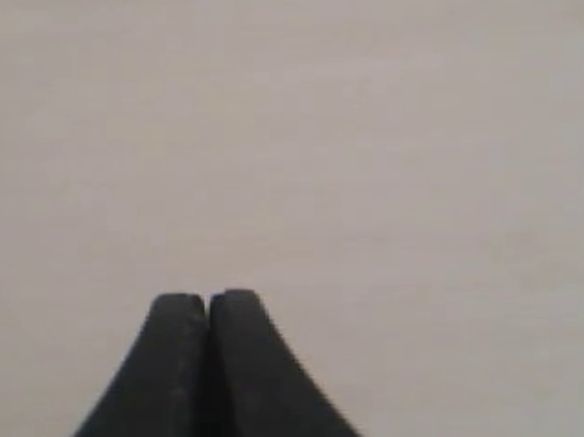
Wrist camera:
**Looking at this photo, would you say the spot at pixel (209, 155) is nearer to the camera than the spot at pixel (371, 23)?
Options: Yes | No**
Yes

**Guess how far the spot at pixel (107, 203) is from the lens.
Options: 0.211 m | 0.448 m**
0.448 m

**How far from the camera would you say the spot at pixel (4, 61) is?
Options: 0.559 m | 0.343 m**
0.559 m

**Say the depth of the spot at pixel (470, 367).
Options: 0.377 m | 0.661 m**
0.377 m

